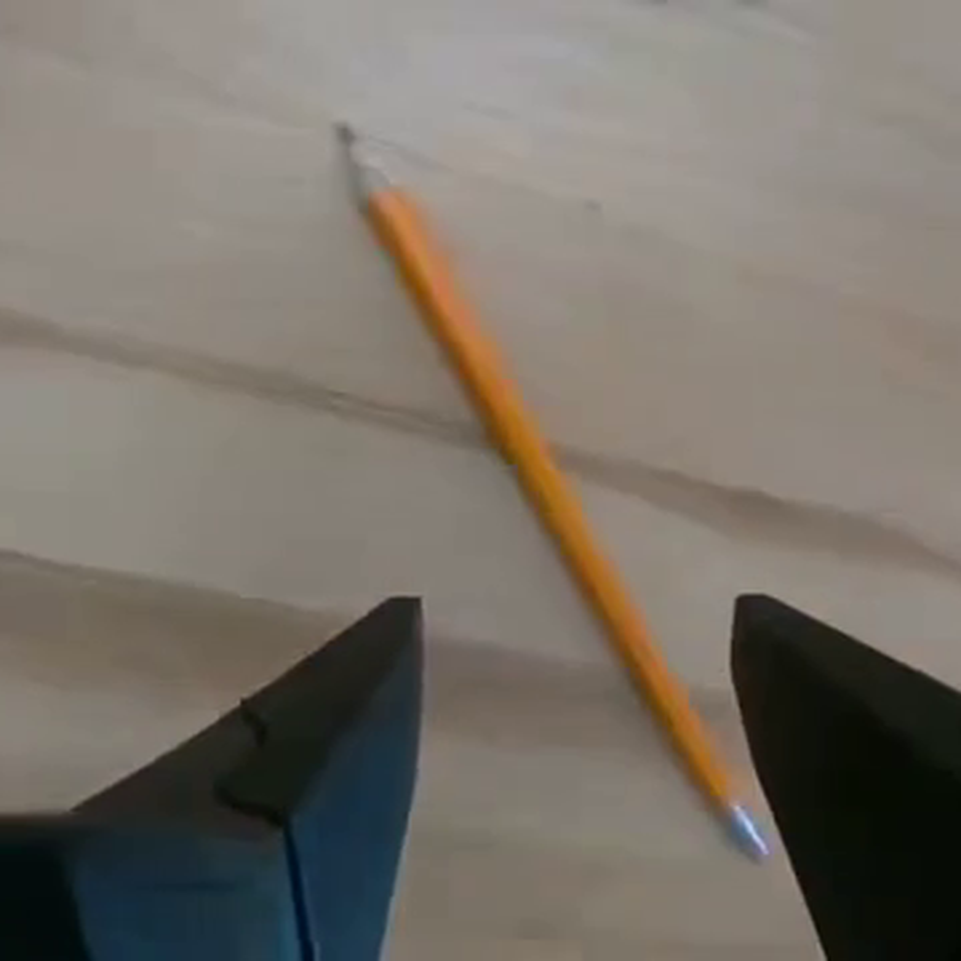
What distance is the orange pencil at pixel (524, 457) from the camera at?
18.5cm

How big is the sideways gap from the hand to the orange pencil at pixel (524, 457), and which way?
left by 0.6cm

